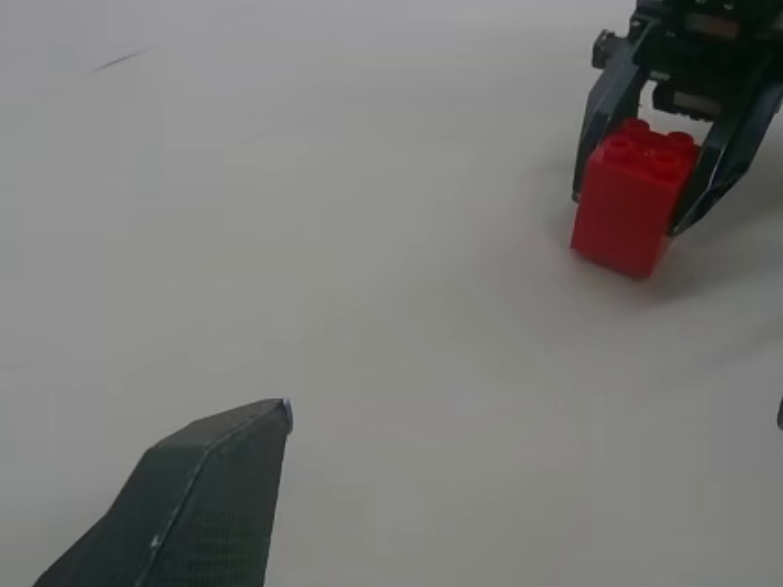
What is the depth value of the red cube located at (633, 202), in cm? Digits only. 23.6
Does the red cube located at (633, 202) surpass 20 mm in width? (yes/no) yes
